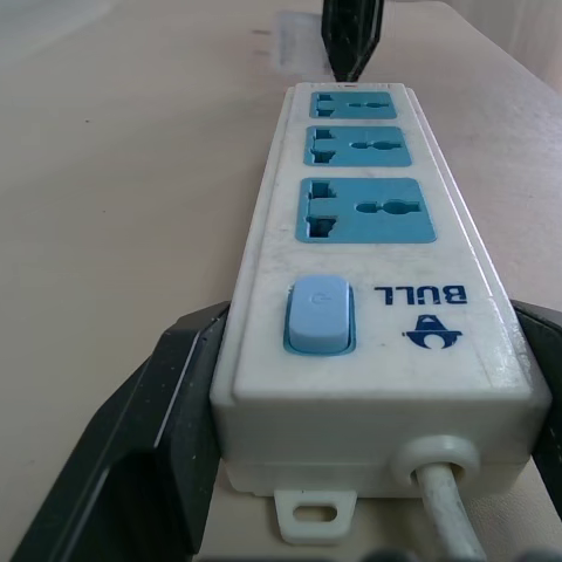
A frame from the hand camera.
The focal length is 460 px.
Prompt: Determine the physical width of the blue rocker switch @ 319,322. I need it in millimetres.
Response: ~11 mm

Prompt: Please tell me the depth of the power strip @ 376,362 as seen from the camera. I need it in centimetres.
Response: ~7.9 cm

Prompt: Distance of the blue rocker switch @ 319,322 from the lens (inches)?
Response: ~3.2 in

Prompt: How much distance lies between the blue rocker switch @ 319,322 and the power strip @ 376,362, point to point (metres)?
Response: ~0.012 m

